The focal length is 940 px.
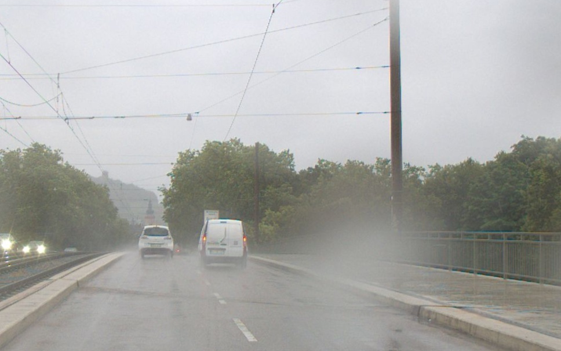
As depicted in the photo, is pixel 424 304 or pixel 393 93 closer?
pixel 424 304

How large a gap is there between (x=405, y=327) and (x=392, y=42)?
25.7 meters

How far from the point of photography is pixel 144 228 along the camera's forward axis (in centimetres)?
4721

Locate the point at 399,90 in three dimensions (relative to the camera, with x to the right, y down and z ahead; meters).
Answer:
(4.80, -3.30, 39.08)

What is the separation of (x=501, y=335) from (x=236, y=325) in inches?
155

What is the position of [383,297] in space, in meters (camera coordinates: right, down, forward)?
(2.13, 2.42, 19.67)

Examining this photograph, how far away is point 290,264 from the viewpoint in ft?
117

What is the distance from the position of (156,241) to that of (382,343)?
3521 cm

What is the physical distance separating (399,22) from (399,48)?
1.04 metres

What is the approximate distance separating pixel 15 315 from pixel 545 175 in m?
71.0

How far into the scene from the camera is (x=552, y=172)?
7989 cm

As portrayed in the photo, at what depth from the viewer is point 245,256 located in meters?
34.1

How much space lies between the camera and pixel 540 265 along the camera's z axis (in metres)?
23.6

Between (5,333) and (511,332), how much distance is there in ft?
21.7

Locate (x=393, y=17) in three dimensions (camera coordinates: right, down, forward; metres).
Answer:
(4.52, -6.12, 39.05)

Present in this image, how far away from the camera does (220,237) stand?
34.0 m

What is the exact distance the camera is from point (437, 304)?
16.7 m

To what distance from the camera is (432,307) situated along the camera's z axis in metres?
16.2

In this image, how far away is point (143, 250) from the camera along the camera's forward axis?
154ft
